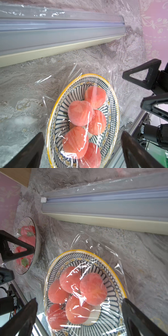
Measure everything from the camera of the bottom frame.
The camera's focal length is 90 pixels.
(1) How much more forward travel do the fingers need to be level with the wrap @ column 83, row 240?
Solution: 155mm more.
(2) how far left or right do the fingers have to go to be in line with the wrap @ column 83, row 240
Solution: That's 11mm to the right.
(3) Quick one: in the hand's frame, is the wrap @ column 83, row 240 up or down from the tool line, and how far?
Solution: Roughly 4mm up.
